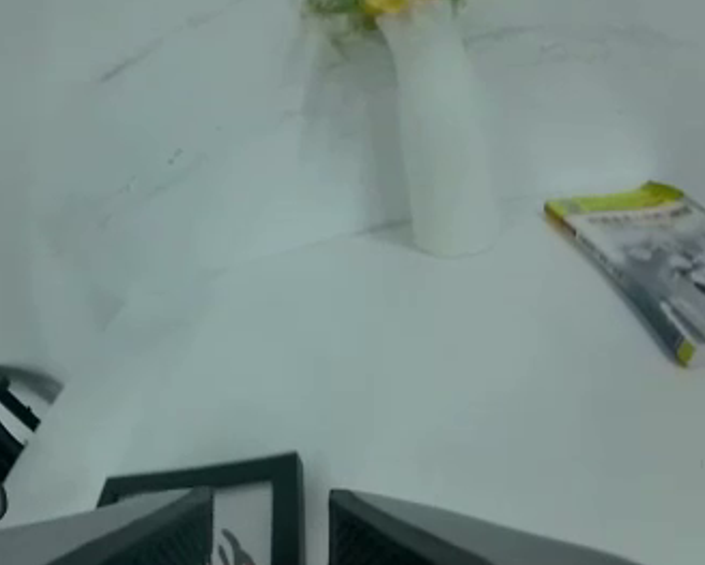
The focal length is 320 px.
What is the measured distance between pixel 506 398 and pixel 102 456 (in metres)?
0.323

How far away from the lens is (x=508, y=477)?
0.533 ft

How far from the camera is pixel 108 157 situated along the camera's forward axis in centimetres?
35.9

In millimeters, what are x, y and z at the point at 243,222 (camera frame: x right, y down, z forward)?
(-147, -87, 433)

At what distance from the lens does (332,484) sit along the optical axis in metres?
0.173

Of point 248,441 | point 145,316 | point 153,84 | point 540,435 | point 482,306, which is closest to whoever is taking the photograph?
point 540,435

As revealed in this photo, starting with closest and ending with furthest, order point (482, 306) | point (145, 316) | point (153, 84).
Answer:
point (482, 306) → point (153, 84) → point (145, 316)

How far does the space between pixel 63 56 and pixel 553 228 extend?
64.1 centimetres

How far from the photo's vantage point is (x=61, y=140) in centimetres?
33.2

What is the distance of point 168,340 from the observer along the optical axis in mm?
329

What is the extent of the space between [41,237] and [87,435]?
392mm

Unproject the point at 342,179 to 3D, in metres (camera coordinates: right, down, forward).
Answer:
(-0.010, -0.133, 0.421)

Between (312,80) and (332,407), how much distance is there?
0.355 m

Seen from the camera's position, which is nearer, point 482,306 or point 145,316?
point 482,306

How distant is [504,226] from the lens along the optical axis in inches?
15.56

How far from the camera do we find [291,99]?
14.45 inches

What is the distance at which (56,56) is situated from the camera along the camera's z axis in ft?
0.913

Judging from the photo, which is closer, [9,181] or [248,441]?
[248,441]

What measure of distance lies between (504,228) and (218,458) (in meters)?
0.385

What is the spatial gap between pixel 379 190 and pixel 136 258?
376 mm

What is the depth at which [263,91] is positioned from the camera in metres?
0.357

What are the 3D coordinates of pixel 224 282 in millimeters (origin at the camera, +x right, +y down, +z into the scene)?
(-173, -3, 420)

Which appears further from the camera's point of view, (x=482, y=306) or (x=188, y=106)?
(x=188, y=106)
